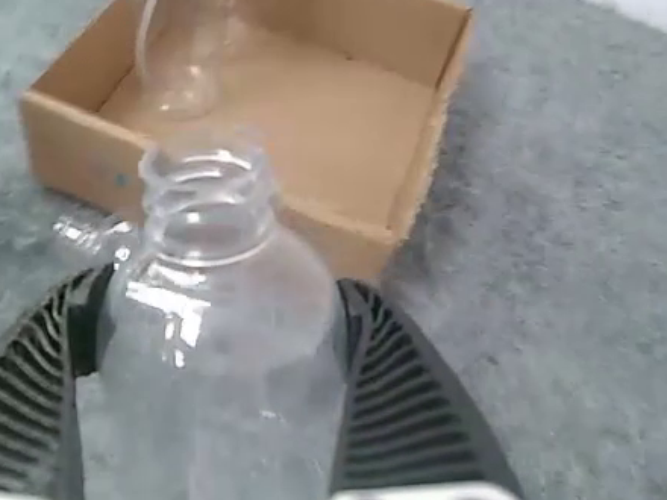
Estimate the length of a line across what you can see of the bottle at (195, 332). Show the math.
Actual size ≈ 4.1 cm
Endpoints: (100, 332), (341, 332)
Size in the image = 341 - 100 = 241 px
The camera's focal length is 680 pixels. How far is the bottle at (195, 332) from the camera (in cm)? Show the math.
Distance from the camera = focal length · actual size / size in the image = 680 · 4.1 / 241 = 11.6 cm
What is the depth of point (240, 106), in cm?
34.2
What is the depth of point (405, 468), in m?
0.083
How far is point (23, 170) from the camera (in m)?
0.305
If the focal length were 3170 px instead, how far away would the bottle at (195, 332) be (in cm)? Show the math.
Distance from the camera = focal length · actual size / size in the image = 3170 · 4.1 / 241 = 53.9 cm
